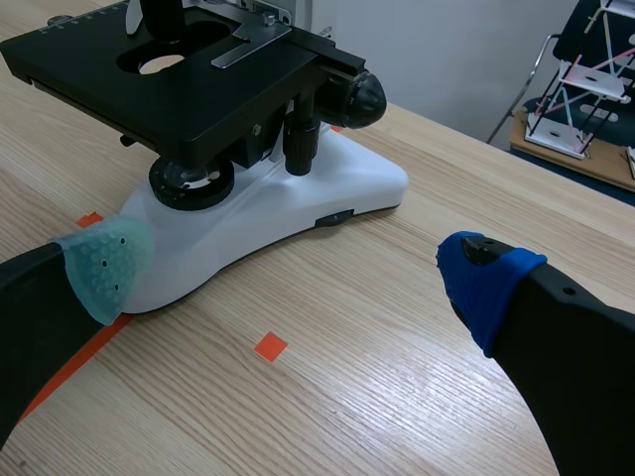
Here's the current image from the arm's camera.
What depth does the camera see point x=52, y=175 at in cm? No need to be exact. It's roughly 41 cm from the lens.
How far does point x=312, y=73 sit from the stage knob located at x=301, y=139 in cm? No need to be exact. roughly 6 cm
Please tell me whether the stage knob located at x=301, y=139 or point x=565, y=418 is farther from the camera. The stage knob located at x=301, y=139 is further.
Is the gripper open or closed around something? The gripper is open, with nothing held between its fingers.
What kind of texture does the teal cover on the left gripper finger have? Small raised bumps
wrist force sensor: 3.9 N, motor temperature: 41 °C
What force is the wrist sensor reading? 3.9 N
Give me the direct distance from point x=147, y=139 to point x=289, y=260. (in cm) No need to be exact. It comes to 21 cm.
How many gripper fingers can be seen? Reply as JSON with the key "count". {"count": 2}
